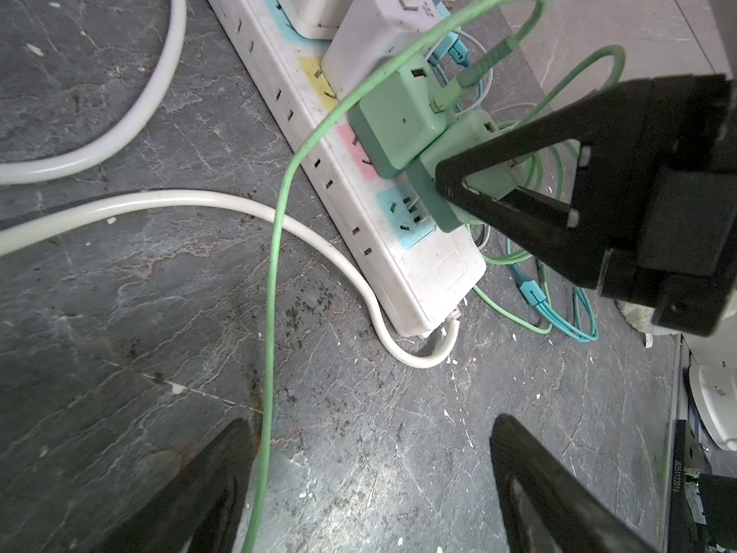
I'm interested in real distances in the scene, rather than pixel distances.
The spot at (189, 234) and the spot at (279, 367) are 0.07 meters apart.
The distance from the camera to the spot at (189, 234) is 0.14 meters.
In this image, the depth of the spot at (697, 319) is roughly 0.09 meters.
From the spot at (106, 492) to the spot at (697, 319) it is 0.19 meters.
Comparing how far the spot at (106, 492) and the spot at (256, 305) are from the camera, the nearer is the spot at (106, 492).
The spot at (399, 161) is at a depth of 0.16 meters.
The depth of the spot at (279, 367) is 0.15 meters.
